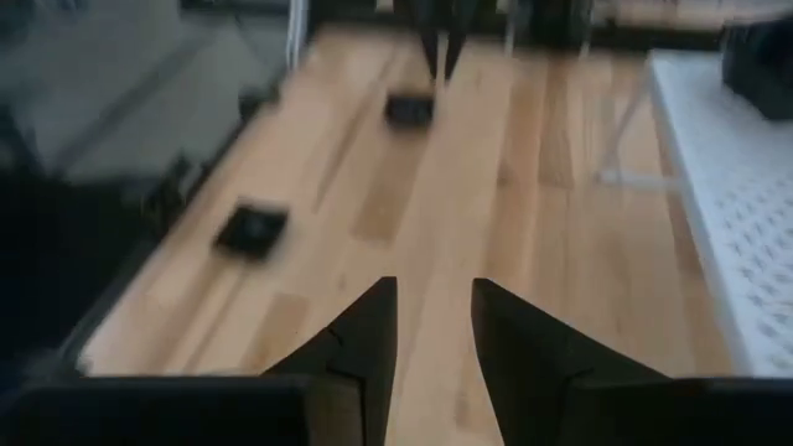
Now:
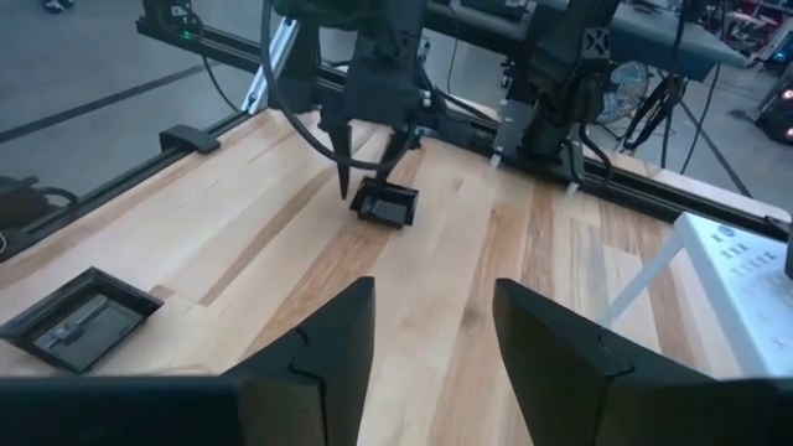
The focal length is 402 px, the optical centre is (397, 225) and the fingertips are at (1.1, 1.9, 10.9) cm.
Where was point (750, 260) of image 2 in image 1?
[693, 82]
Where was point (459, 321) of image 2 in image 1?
[495, 185]
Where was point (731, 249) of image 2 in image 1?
[680, 77]
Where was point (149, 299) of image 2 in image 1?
[279, 217]
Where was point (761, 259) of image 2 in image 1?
[701, 78]
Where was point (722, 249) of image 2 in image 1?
[673, 79]
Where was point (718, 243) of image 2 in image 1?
[671, 74]
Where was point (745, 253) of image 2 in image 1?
[690, 76]
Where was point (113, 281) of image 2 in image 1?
[254, 210]
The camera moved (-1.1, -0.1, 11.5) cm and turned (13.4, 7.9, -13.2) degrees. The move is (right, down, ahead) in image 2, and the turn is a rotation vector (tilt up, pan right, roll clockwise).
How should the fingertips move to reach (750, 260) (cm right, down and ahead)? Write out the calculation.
Match in image 1: (693, 82)
Lens distortion: small
Without the rotation = (693, 82) rotated by (-13.4, -7.9, 13.2) degrees = (619, 244)
Parallax in x = 619 - 750 = -131 px
Pixels from centre = 619 - 397 = 222 px
Depth = (focal length * move right - pixels from centre * move ahead) / parallax = (402 * (-1.1) - 222 * 11.5) / (-131) = (-442.2 - 2553) / (-131) = -2995.2 / (-131) = 22.9 cm
Right of the camera: about 20.4 cm
Down from the camera: about 2.0 cm
Offset = (right, down, depth) - fingertips = (20.4, 2.0, 22.9) - (1.1, 1.9, 10.9) = (19.3, 0.1, 12.0) cm
If I closed now, would that point be between the fingertips? no
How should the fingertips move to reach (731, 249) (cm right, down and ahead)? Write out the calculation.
Match in image 1: (680, 77)
Lens distortion: small
Without the rotation = (680, 77) rotated by (-13.4, -7.9, 13.2) degrees = (608, 237)
Parallax in x = 608 - 731 = -123 px
Pixels from centre = 608 - 397 = 211 px
Depth = (focal length * move right - pixels from centre * move ahead) / parallax = (402 * (-1.1) - 211 * 11.5) / (-123) = (-442.2 - 2426.5) / (-123) = -2868.7 / (-123) = 23.3 cm
Right of the camera: about 19.6 cm
Down from the camera: about 1.4 cm
Offset = (right, down, depth) - fingertips = (19.6, 1.4, 23.3) - (1.1, 1.9, 10.9) = (18.5, -0.5, 12.4) cm
If I closed now, would that point be between the fingertips? no
